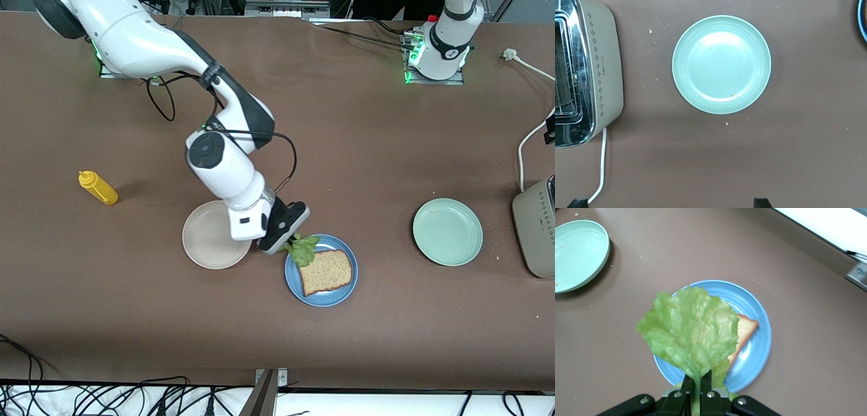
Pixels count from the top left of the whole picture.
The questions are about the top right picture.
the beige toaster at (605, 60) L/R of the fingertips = left
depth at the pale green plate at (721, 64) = 58 cm
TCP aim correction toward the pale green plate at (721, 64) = right by 8 cm and up by 10 cm
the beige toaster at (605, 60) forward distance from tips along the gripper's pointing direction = 33 cm
